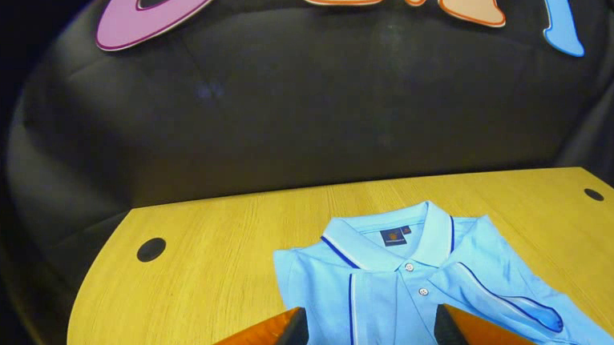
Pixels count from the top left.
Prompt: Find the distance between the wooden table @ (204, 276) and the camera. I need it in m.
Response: 0.271 meters

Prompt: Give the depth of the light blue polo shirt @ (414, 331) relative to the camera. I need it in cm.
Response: 16.2 centimeters

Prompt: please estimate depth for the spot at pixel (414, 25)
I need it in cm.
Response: 30.1 centimeters

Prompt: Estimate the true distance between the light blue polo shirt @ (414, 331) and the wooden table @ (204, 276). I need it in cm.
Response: 24.1 centimeters

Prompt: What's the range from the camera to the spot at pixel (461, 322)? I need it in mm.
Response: 93 millimeters

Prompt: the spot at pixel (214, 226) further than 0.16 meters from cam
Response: yep

